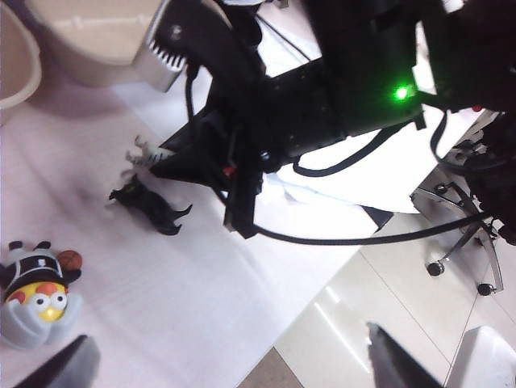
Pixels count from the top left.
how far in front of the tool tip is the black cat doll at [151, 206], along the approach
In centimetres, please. Around 16.8 centimetres
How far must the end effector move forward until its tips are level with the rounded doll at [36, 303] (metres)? Around 0.071 metres
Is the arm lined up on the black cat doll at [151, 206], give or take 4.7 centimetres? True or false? False
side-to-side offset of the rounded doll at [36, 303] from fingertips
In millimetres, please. Left 108 millimetres
